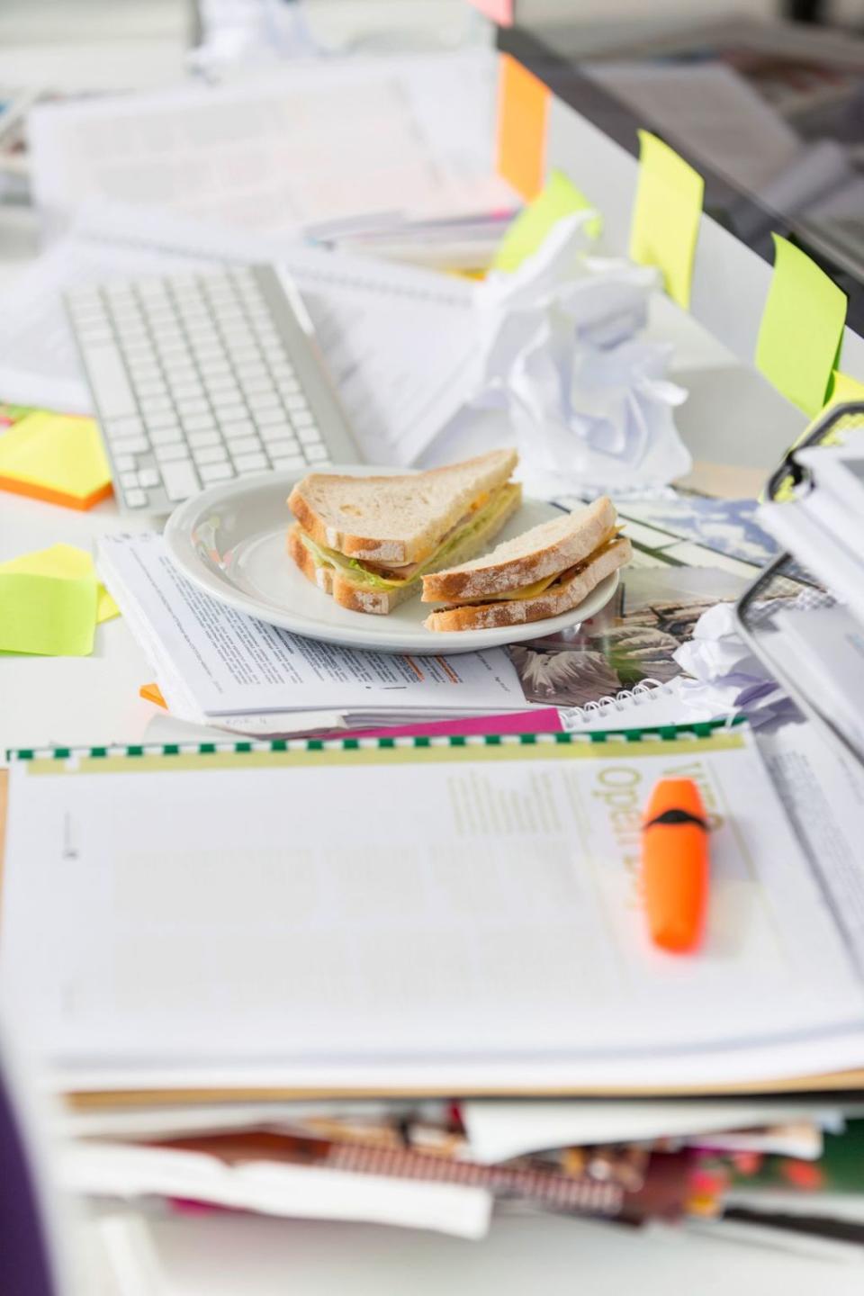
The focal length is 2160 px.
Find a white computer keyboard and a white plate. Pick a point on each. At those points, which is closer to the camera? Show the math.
White computer keyboard: at (203, 382), depth ≈ 111.1 cm
White plate: at (289, 601), depth ≈ 90.7 cm
Comparison: 90.7 < 111.1
Answer: white plate
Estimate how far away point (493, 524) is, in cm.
95.9
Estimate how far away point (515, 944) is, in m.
0.71
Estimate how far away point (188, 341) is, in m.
1.15
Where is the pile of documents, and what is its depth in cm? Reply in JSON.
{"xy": [282, 660], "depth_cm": 87.1}
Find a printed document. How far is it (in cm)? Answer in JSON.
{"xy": [285, 144], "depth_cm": 146.4}
